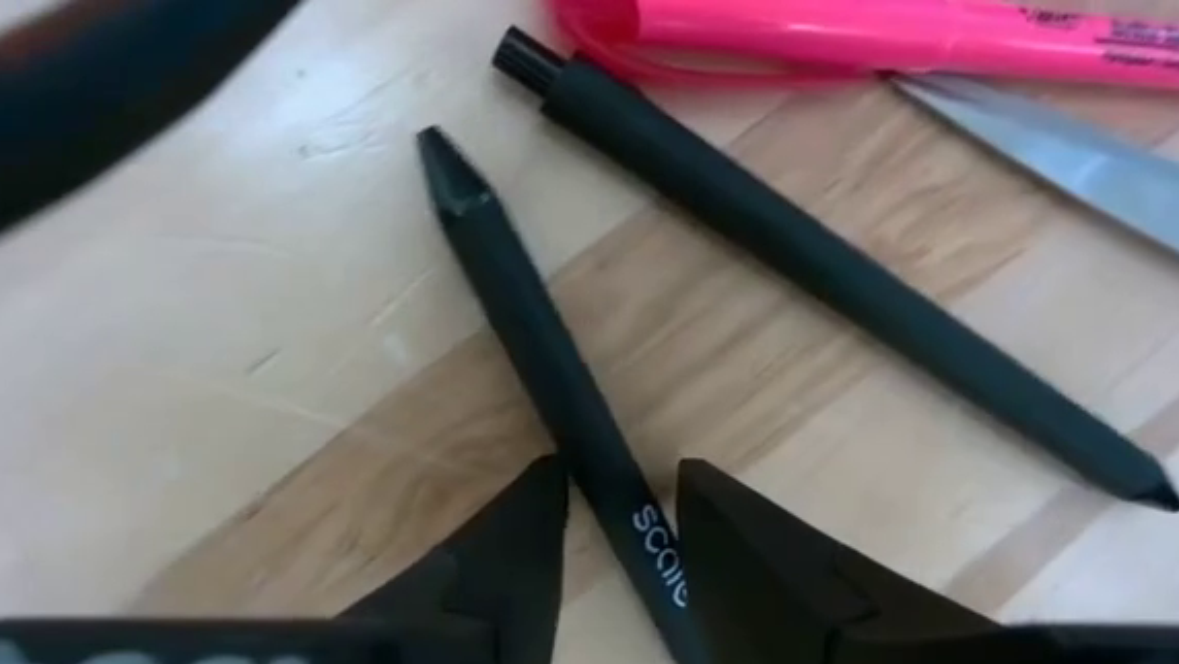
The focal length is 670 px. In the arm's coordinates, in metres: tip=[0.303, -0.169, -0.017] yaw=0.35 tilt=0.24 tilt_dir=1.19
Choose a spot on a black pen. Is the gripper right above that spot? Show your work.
Black pen: at (553, 372)
Going straight down, the gripper lands at: (623, 494)
Gap right in the picture: about -0.012 m
Gap up in the picture: about 0.022 m
Picture right, in the arm's axes = (cos(yaw), sin(yaw)) = (cos(0.35), sin(0.35)) = (0.939, 0.343)
Picture up, in the arm's axes = (-sin(yaw), cos(yaw)) = (-0.343, 0.939)
Move = gap right * picture right + gap up * picture up = -0.012 * (0.939, 0.343) + 0.022 * (-0.343, 0.939) = (-0.019, 0.017) m
Target = tip + move = (0.303, -0.169) + (-0.019, 0.017) = (0.284, -0.152) m
Distance to move = sqrt((-0.019)^2 + 0.017^2) = 0.025 m
Lined up (within 0.02 m)? 0.025 >= 0.02, so no
